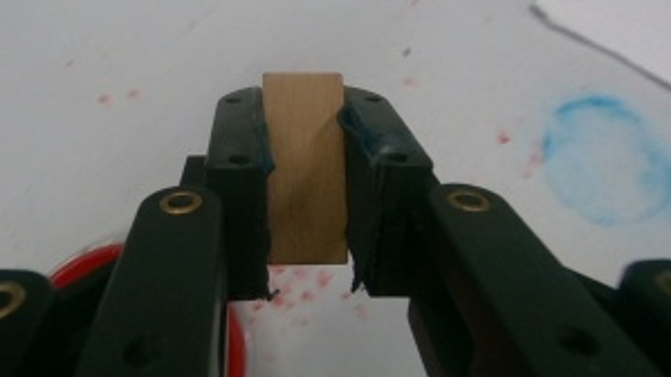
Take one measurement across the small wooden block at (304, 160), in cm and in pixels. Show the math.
True size ~ 3.9 cm
Edge pixels: (303, 72), (307, 262)
Size in the image = sqrt((307 - 303)**2 + (262 - 72)**2) = 190 px
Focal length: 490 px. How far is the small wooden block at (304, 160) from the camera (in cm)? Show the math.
Distance from the camera = focal length * true size / size in the image = 490 * 3.9 / 190 = 10.1 cm
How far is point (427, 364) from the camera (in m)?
0.080
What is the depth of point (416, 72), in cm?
19.2
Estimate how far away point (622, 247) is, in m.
0.166
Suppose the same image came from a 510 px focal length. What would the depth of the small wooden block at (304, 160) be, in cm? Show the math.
Distance from the camera = focal length * true size / size in the image = 510 * 3.9 / 190 = 10.5 cm
